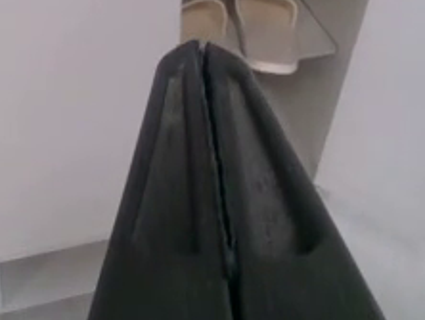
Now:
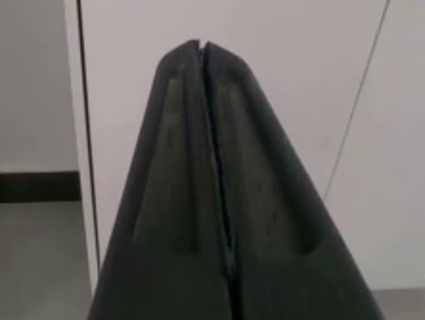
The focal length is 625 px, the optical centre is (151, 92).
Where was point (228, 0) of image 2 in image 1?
out of view
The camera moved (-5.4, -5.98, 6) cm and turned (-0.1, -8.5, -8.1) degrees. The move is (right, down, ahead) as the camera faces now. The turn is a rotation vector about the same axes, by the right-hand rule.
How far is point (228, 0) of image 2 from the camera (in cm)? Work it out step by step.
Same point in image 1: out of view, so can't triangulate
Depth ≈ 47.9 cm
